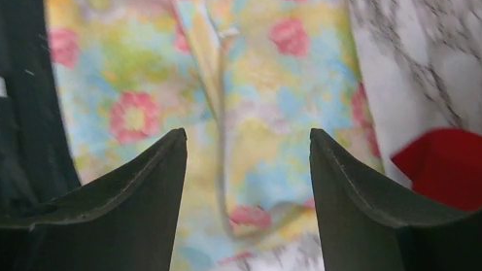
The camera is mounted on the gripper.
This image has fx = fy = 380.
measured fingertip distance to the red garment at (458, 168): 13.6 centimeters.
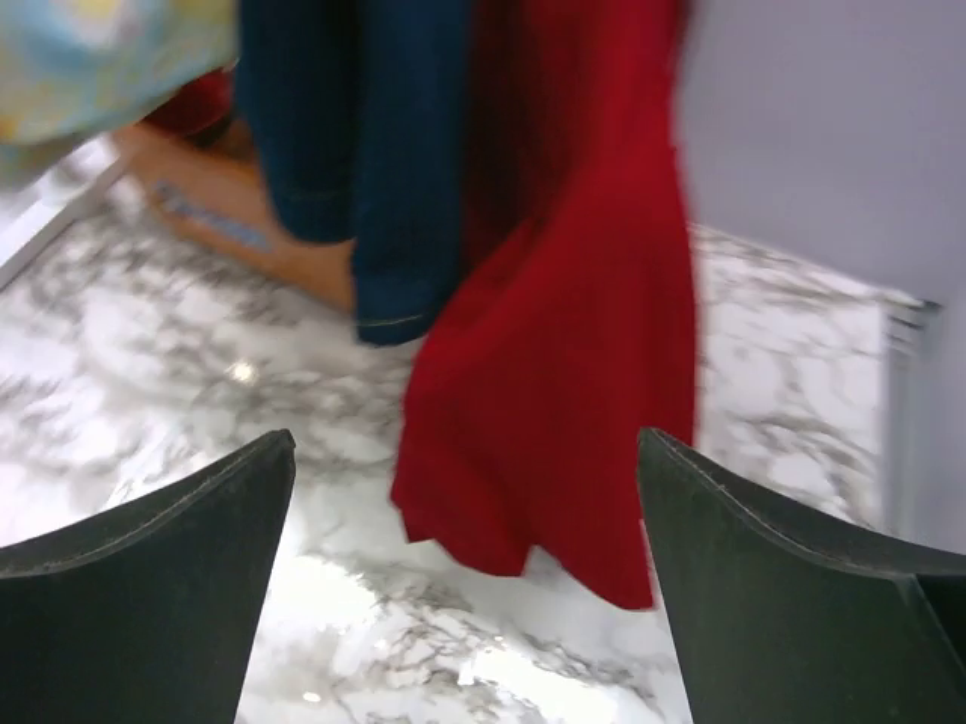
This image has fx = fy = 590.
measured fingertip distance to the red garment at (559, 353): 9.1 centimeters.
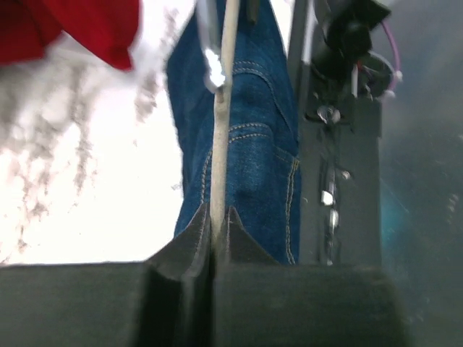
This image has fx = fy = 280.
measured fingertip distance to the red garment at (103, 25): 28.2 centimeters.
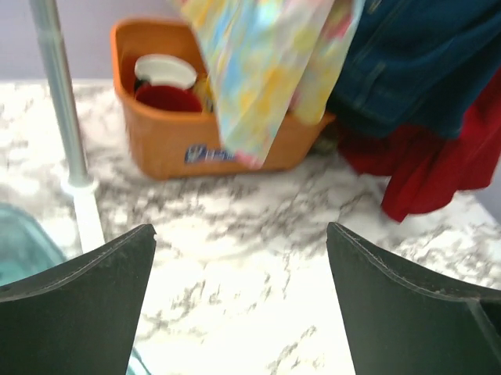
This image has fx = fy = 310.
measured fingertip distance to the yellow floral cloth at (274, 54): 17.2 centimeters.
